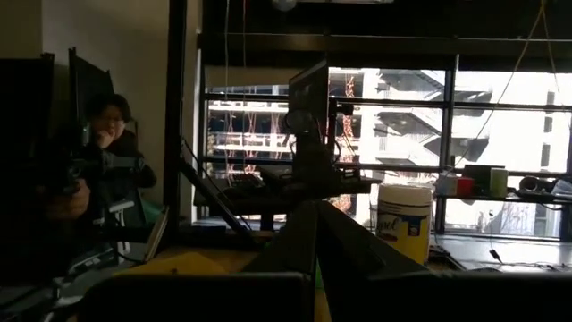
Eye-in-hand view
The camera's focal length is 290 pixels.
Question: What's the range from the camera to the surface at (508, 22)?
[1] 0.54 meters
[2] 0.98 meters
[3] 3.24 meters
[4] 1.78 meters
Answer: 3

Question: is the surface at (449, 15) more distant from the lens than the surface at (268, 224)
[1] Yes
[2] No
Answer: 1

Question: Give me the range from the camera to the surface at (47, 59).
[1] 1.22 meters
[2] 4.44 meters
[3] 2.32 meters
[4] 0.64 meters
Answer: 3

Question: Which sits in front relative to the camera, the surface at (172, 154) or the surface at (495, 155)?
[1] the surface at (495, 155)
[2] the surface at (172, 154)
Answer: 2

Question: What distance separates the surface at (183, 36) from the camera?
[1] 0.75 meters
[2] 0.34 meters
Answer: 1

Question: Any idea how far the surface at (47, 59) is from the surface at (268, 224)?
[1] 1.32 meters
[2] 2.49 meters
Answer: 2

